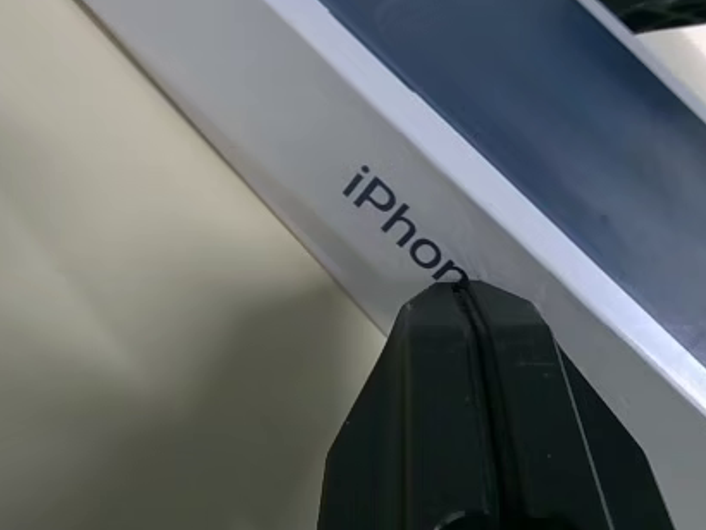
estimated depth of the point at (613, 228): 10.4 cm
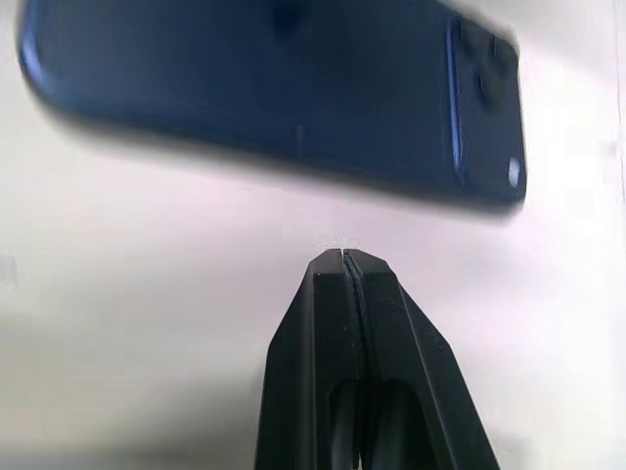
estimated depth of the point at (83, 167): 9.1 cm
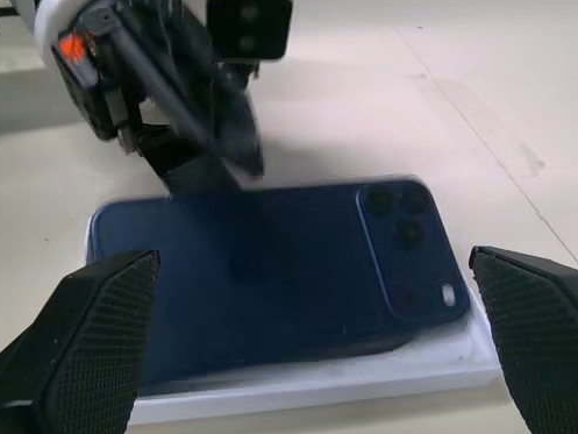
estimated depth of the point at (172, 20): 17.4 cm
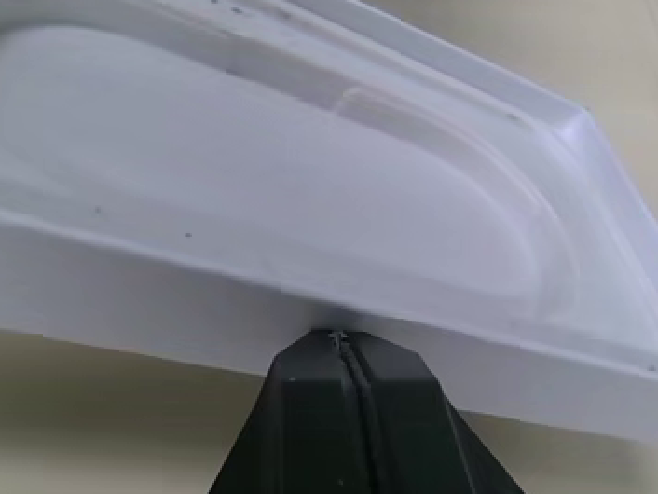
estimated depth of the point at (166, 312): 9.0 cm
